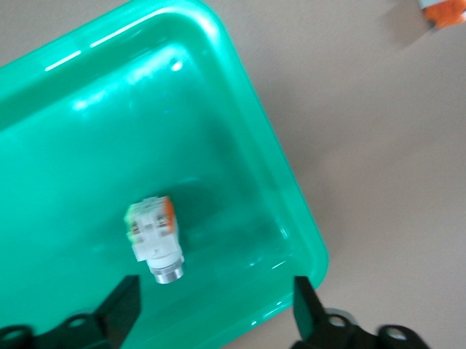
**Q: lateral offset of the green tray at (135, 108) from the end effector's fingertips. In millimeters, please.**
Maybe 63 mm left.

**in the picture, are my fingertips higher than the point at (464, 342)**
Yes.

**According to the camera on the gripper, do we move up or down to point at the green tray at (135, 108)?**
That's a move up.

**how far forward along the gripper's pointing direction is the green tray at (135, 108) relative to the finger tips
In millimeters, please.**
Approx. 51 mm.

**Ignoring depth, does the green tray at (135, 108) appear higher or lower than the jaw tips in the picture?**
In the picture, the green tray at (135, 108) appears higher than the jaw tips.

